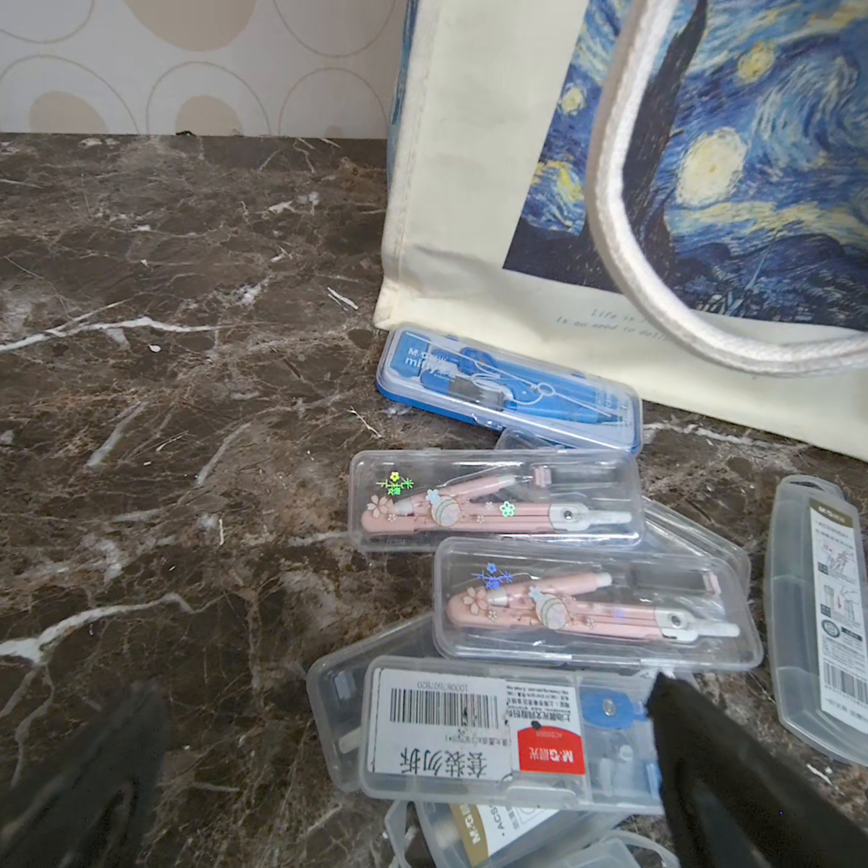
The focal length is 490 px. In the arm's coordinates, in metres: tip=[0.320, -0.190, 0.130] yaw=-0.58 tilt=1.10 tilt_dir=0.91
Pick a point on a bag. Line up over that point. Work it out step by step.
Bag: at (861, 158)
Going straight down, the gripper lands at: (365, 749)
Offset right in the image ≈ 0.193 m
Offset up in the image ≈ 0.196 m
Image right, in the arm's axes = (cos(yaw), sin(yaw)) = (cos(-0.58), sin(-0.58)) = (0.836, -0.548)
Image up, in the arm's axes = (-sin(yaw), cos(yaw)) = (0.548, 0.836)
Move = offset right × image right + offset up × image up = 0.193 × (0.836, -0.548) + 0.196 × (0.548, 0.836) = (0.269, 0.058) m
New position = tip + move = (0.320, -0.190) + (0.269, 0.058) = (0.589, -0.132) m
Length of the move = √(0.269² + 0.058²) = 0.275 m
Lined up before the move (within 0.02 m)? 0.275 ≥ 0.02, so no
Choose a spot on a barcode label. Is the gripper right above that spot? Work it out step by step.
Barcode label: at (413, 707)
Going straight down, the gripper lands at: (365, 749)
Offset right in the image ≈ 0.016 m
Offset up in the image ≈ 0.012 m
Image right, in the arm's axes = (cos(yaw), sin(yaw)) = (cos(-0.58), sin(-0.58)) = (0.836, -0.548)
Image up, in the arm's axes = (-sin(yaw), cos(yaw)) = (0.548, 0.836)
Move = offset right × image right + offset up × image up = 0.016 × (0.836, -0.548) + 0.012 × (0.548, 0.836) = (0.020, 0.001) m
New position = tip + move = (0.320, -0.190) + (0.020, 0.001) = (0.340, -0.189) m
Length of the move = √(0.020² + 0.001²) = 0.02002 m
Lined up (within 0.02 m)? 0.02002 ≥ 0.02, so no
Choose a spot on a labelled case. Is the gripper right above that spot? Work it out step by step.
Labelled case: at (422, 495)
Going straight down, the gripper lands at: (365, 749)
Offset right in the image ≈ 0.024 m
Offset up in the image ≈ 0.097 m
Image right, in the arm's axes = (cos(yaw), sin(yaw)) = (cos(-0.58), sin(-0.58)) = (0.836, -0.548)
Image up, in the arm's axes = (-sin(yaw), cos(yaw)) = (0.548, 0.836)
Move = offset right × image right + offset up × image up = 0.024 × (0.836, -0.548) + 0.097 × (0.548, 0.836) = (0.073, 0.068) m
New position = tip + move = (0.320, -0.190) + (0.073, 0.068) = (0.393, -0.122) m
Length of the move = √(0.073² + 0.068²) = 0.100 m
Lined up (within 0.02 m)? 0.100 ≥ 0.02, so no
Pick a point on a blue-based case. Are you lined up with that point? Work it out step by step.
Blue-based case: at (466, 381)
Going straight down, the gripper lands at: (365, 749)
Offset right in the image ≈ 0.052 m
Offset up in the image ≈ 0.173 m
Image right, in the arm's axes = (cos(yaw), sin(yaw)) = (cos(-0.58), sin(-0.58)) = (0.836, -0.548)
Image up, in the arm's axes = (-sin(yaw), cos(yaw)) = (0.548, 0.836)
Move = offset right × image right + offset up × image up = 0.052 × (0.836, -0.548) + 0.173 × (0.548, 0.836) = (0.138, 0.116) m
New position = tip + move = (0.320, -0.190) + (0.138, 0.116) = (0.458, -0.074) m
Length of the move = √(0.138² + 0.116²) = 0.180 m
Lined up (within 0.02 m)? 0.180 ≥ 0.02, so no
